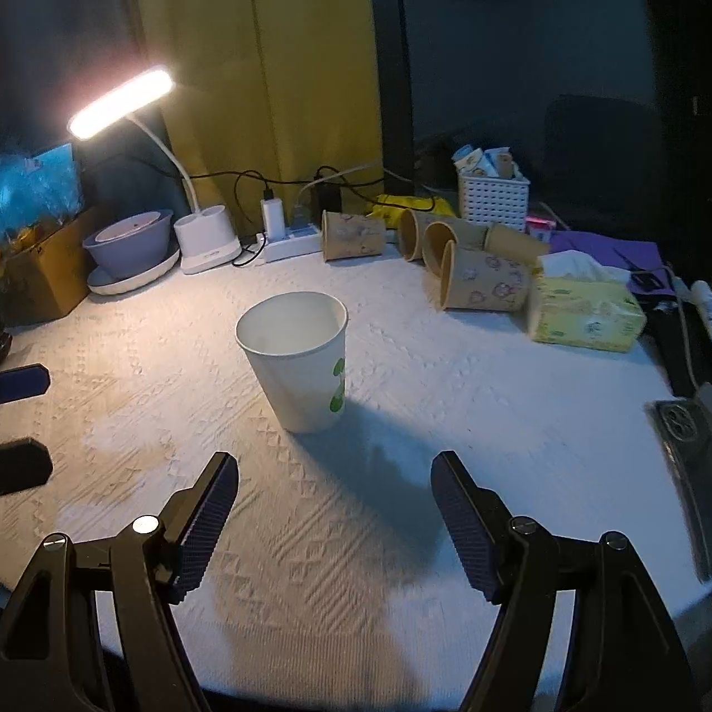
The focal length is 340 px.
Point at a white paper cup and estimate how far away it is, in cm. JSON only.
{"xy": [290, 335], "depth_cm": 24.3}
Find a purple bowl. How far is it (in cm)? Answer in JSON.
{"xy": [135, 252], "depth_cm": 44.5}
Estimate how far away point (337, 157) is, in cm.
46.2
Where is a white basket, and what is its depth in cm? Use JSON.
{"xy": [489, 199], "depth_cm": 40.9}
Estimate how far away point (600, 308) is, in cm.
24.8
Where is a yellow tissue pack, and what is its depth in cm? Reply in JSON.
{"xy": [579, 313], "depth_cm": 25.6}
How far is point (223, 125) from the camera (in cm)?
41.8
